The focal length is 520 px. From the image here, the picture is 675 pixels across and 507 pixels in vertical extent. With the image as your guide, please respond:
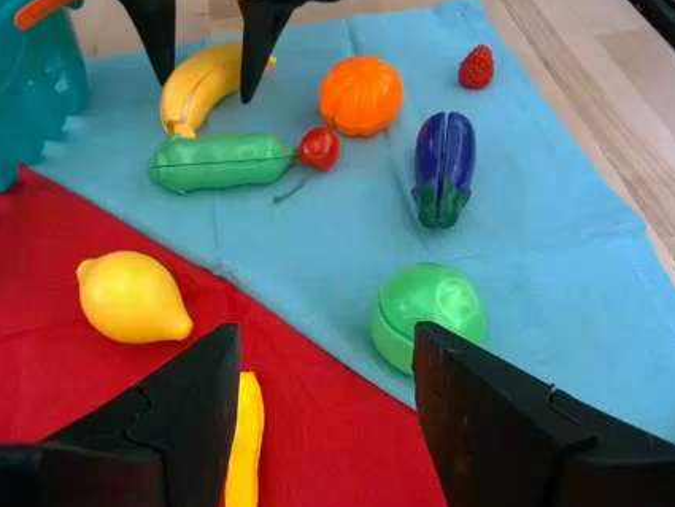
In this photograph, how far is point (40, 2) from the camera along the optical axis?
0.878 ft

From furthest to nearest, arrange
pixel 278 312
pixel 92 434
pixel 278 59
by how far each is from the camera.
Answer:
pixel 278 59, pixel 278 312, pixel 92 434

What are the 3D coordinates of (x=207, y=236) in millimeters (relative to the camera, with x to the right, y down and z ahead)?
(-74, -10, 284)

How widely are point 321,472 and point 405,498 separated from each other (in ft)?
0.114

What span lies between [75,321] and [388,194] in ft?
0.612

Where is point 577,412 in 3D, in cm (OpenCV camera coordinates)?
(3.1, 2.1, 7.1)

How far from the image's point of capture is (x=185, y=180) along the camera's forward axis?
0.297 meters

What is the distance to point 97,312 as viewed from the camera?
23.0cm

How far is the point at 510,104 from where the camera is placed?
13.84 inches

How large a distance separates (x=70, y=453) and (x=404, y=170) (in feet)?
0.965

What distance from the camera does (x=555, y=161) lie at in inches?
12.64

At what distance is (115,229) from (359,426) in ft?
0.580

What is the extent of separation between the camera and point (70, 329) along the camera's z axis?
25.1 cm

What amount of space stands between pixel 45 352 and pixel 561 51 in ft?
1.278

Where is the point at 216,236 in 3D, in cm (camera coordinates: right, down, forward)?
(-6.8, -1.0, 28.4)

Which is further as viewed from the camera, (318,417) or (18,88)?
(18,88)

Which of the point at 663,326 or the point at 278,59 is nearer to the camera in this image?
the point at 663,326

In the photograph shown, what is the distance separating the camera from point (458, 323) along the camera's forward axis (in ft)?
0.717

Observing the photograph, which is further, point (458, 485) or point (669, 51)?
point (669, 51)

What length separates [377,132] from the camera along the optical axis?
0.335 m

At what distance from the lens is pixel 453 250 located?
0.920 feet

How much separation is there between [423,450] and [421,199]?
0.428ft

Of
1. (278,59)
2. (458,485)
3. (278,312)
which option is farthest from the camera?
(278,59)
